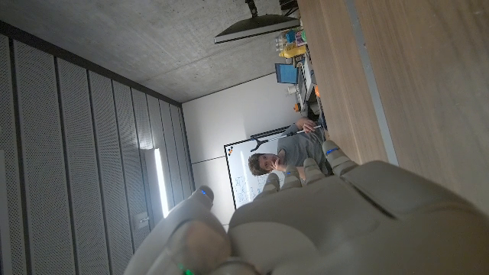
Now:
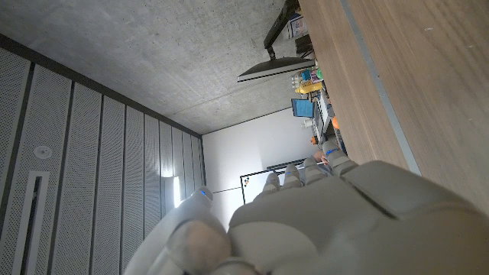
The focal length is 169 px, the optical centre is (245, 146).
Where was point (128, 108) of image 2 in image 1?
[91, 73]
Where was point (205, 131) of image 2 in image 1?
[184, 99]
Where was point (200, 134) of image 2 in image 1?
[179, 103]
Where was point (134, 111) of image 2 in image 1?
[99, 76]
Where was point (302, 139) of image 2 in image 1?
[286, 106]
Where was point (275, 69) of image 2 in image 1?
[257, 28]
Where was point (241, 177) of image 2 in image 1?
[225, 146]
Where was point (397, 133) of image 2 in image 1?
[377, 110]
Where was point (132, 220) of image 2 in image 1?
[113, 194]
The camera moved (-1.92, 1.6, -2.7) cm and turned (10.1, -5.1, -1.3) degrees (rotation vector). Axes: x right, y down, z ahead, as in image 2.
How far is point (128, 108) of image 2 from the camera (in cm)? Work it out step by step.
Same point in image 1: (91, 73)
Lens distortion: small, but non-square pixels can throw off triangulation
Depth ~ 161.3 cm
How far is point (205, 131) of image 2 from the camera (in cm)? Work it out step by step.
Same point in image 1: (184, 99)
Lens distortion: small
Corrected for the turn = (184, 99) rotated by (-10.1, 5.1, 1.3) degrees = (203, 130)
Parallax in x = 203 - 205 = -2 px, too small to triangulate
Depth ~ 258.4 cm
